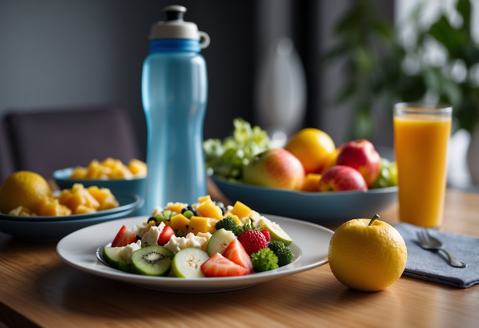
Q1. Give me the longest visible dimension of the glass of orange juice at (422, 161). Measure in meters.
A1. 0.148 meters

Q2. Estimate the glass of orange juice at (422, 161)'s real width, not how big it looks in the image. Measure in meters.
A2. 0.060 meters

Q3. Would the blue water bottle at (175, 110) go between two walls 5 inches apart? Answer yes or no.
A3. yes

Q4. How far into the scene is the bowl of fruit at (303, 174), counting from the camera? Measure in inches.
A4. 38.6 inches

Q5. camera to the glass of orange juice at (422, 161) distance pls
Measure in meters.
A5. 0.918 meters

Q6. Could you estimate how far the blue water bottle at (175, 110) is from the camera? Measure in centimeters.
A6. 90.3 centimeters

